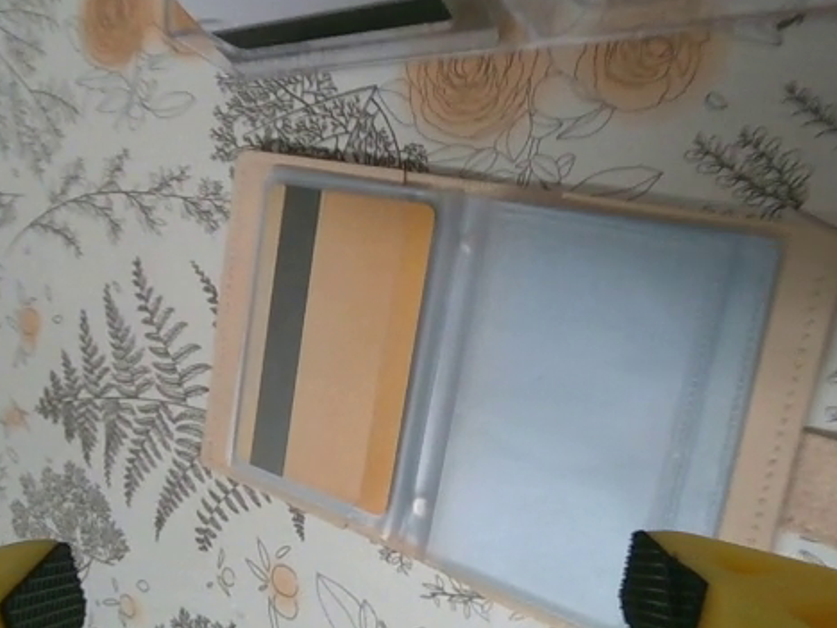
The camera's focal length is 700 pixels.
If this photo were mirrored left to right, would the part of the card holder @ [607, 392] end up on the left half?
Yes.

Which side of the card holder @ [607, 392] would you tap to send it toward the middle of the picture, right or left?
Right.

